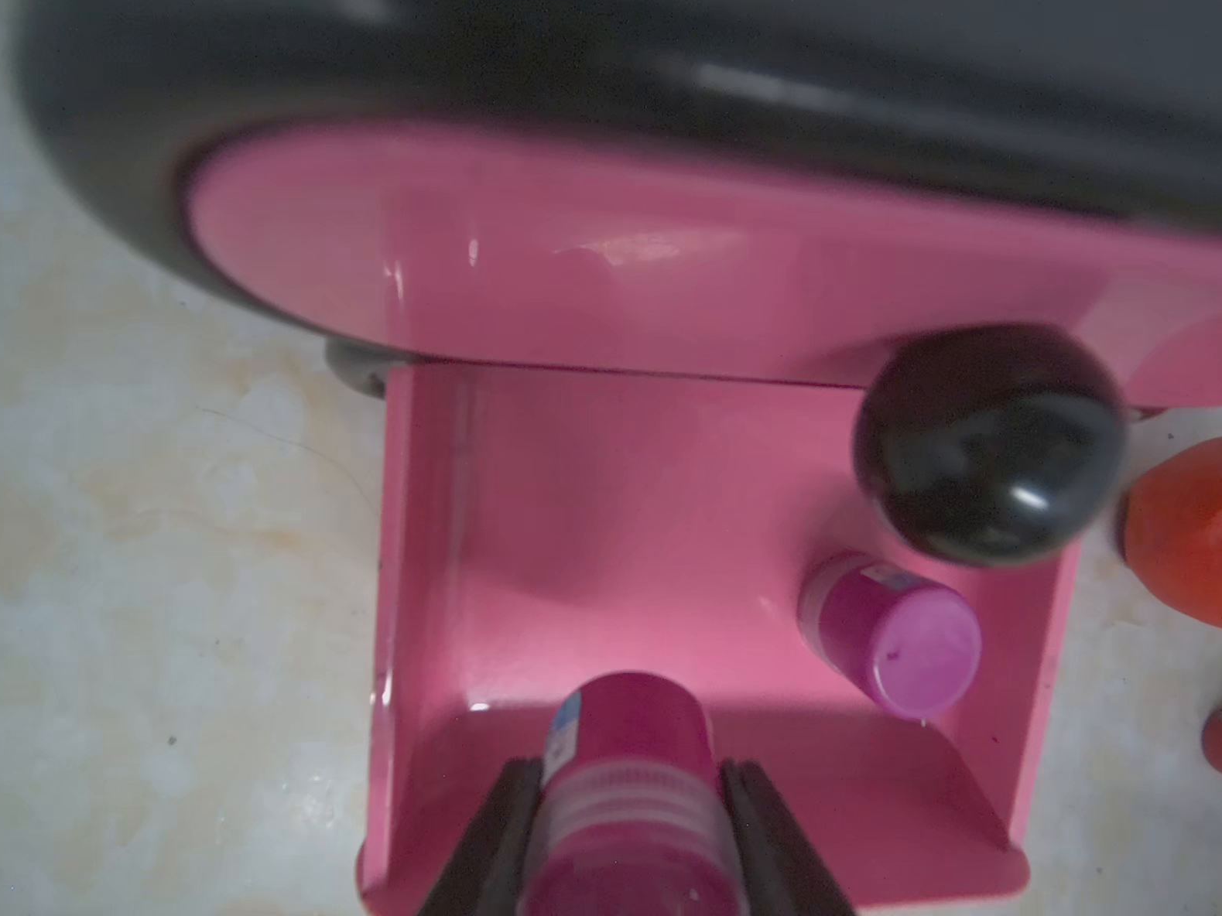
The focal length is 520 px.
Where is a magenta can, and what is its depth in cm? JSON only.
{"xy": [889, 627], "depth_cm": 12.8}
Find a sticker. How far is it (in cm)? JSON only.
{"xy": [559, 753], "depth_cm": 8.5}
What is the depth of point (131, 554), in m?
0.179
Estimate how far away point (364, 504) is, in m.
0.194
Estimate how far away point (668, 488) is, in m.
0.158
